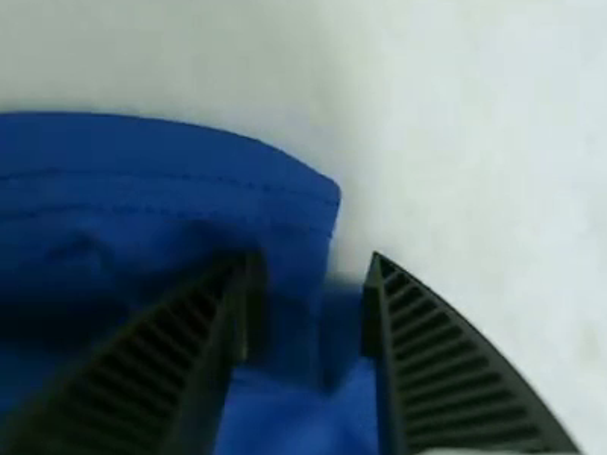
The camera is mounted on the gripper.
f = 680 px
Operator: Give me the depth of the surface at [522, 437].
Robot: Approximately 87 millimetres.
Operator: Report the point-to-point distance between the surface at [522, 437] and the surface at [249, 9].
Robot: Approximately 78 millimetres.
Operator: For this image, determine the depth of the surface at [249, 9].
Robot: Approximately 116 millimetres.
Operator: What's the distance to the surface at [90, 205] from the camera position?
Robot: Approximately 122 millimetres.
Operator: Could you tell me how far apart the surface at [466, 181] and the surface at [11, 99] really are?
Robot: Approximately 85 millimetres.
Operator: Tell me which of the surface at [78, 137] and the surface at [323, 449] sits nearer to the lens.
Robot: The surface at [78, 137].
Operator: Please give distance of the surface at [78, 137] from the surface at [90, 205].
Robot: Approximately 12 millimetres.
